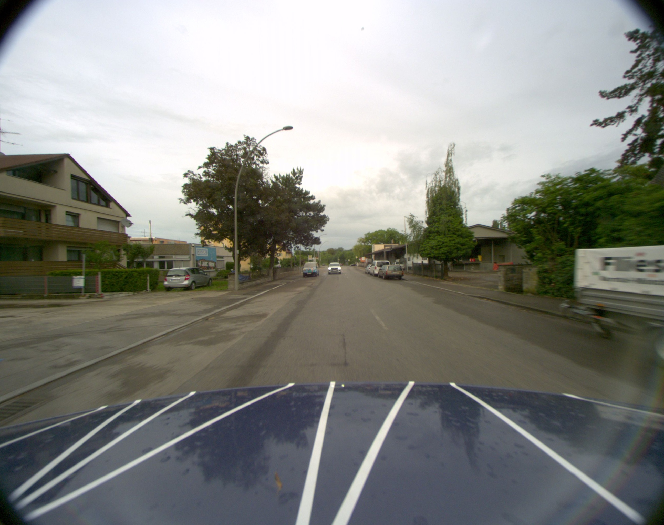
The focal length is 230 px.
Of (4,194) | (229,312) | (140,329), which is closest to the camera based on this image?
(140,329)

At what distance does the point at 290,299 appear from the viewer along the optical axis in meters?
11.3

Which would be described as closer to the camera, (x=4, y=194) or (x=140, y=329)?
(x=140, y=329)

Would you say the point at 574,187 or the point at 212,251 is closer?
the point at 574,187

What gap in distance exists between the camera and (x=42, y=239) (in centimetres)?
1572

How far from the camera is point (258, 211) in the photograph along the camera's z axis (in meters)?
17.2

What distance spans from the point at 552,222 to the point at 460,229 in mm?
7159

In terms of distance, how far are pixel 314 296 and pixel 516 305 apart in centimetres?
829

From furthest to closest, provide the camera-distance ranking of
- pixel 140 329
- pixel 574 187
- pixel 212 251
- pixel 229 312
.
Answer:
pixel 212 251, pixel 574 187, pixel 229 312, pixel 140 329

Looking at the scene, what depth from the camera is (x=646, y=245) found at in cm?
617

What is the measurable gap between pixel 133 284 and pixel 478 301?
64.9 feet

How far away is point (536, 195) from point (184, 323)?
622 inches

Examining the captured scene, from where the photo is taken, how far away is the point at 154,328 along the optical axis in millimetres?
6641

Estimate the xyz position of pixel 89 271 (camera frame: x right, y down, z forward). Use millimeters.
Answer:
(-17709, 425, 16923)

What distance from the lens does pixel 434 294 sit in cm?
1224

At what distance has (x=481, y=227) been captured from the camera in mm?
34464

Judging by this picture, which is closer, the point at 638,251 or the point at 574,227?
the point at 638,251

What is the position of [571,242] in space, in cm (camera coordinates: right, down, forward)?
(1150, -108, 1126)

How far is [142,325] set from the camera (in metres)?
6.97

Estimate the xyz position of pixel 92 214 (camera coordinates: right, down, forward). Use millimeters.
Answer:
(-20214, -4259, 19567)

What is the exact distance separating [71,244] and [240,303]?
17.8 metres

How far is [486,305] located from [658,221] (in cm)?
480

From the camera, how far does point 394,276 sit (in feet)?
70.9
